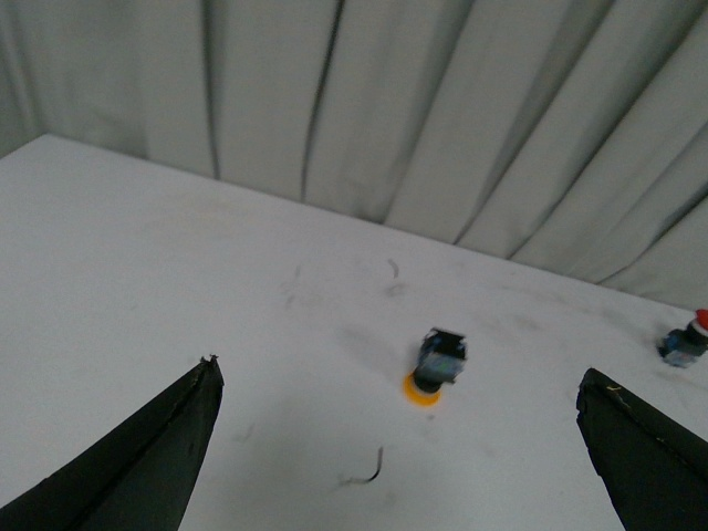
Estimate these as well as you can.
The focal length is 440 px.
**Question:** How much space is there between your fingertips and the yellow button seen at (x=436, y=367)? Answer in a sentence.
**Answer:** It measures 0.300 metres.

